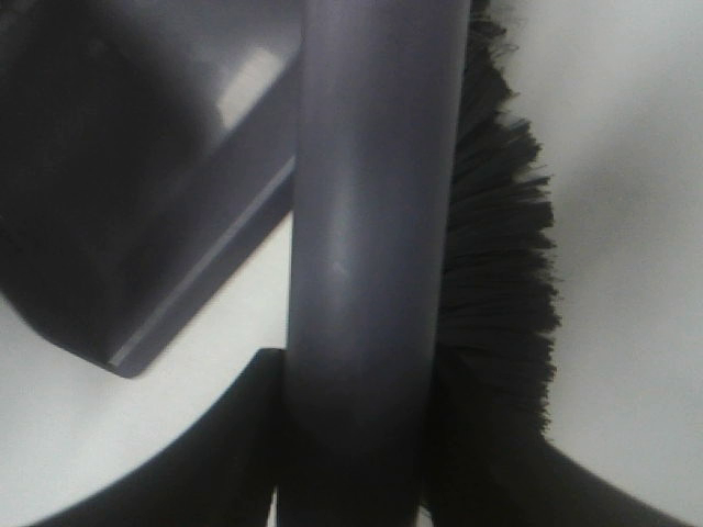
In this image, the depth of the point at x=537, y=214 is roughly sixteen centimetres.
Weighing the point at x=328, y=388 against the point at x=291, y=111 for camera distance, the nearer is the point at x=328, y=388.
Between the point at x=571, y=473 and the point at x=631, y=479, the one closer to the camera is the point at x=571, y=473.
Relative to the camera, the point at x=178, y=19 sits at a depth of seventeen centimetres.
